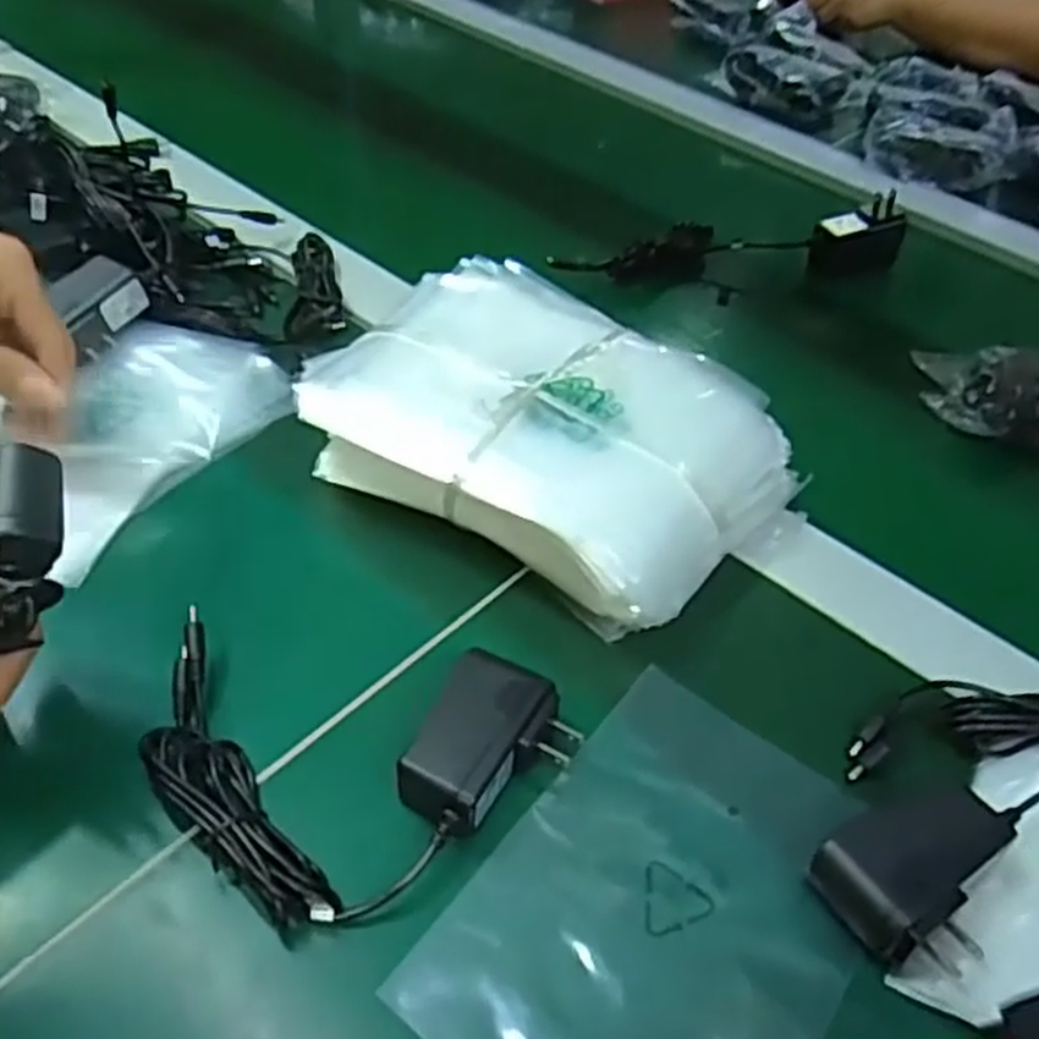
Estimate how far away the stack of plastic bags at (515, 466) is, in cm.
50.8
